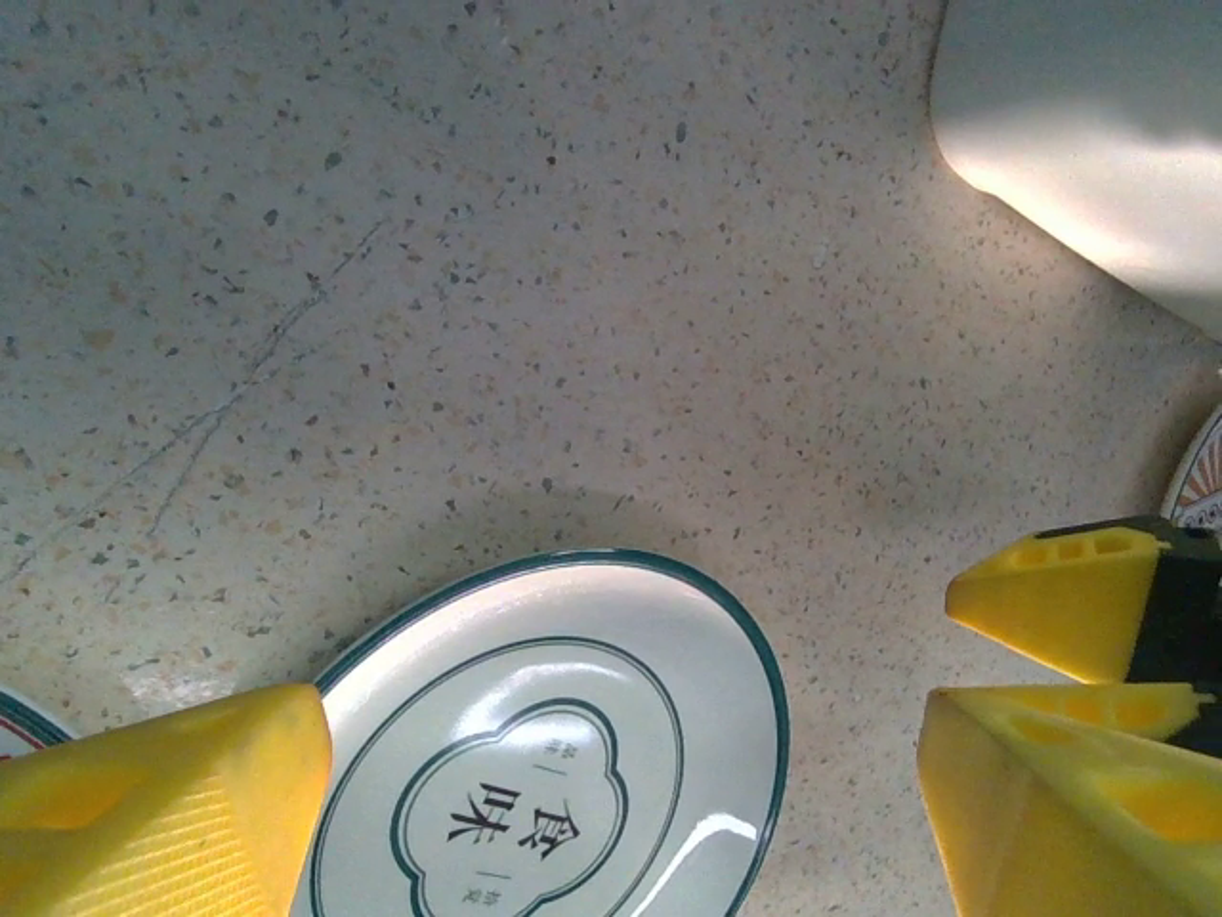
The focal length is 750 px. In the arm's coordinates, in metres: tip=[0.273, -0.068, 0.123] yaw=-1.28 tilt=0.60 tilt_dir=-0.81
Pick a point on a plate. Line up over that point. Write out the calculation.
Plate: at (562, 730)
Where the gripper would land: (391, 512)
Offset right in the picture ≈ 0.044 m
Offset up in the picture ≈ -0.073 m
Picture right, in the arm's axes = (cos(yaw), sin(yaw)) = (cos(-1.28), sin(-1.28)) = (0.287, -0.958)
Picture up, in the arm's axes = (-sin(yaw), cos(yaw)) = (0.958, 0.287)
Move = offset right * picture right + offset up * picture up = 0.044 * (0.287, -0.958) + (-0.073) * (0.958, 0.287) = (-0.057, -0.063) m
New position = tip + move = (0.273, -0.068) + (-0.057, -0.063) = (0.216, -0.131) m
Length of the move = sqrt((-0.057)^2 + (-0.063)^2) = 0.085 m
Lined up before the move (within 0.02 m)? 0.085 >= 0.02, so no
